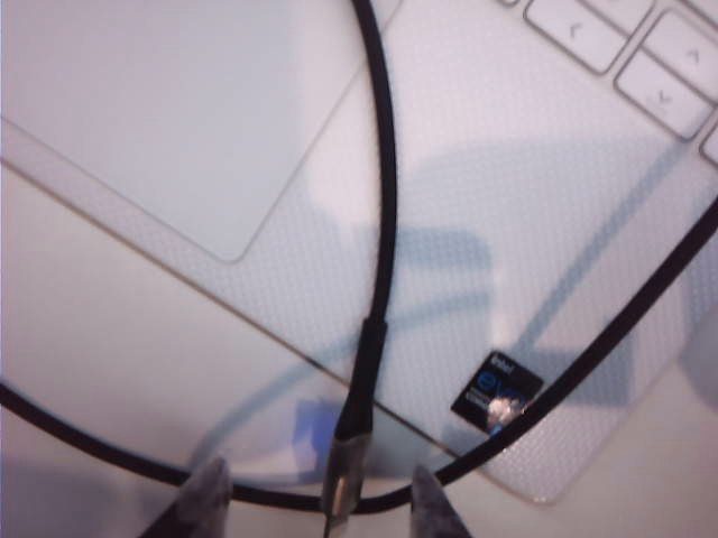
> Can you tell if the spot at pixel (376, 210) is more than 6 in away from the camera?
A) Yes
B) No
B
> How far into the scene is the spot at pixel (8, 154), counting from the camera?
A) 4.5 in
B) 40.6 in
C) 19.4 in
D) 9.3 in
A
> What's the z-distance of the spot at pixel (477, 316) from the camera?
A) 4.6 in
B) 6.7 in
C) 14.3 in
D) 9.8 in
A
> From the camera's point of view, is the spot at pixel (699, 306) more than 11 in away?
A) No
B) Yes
A
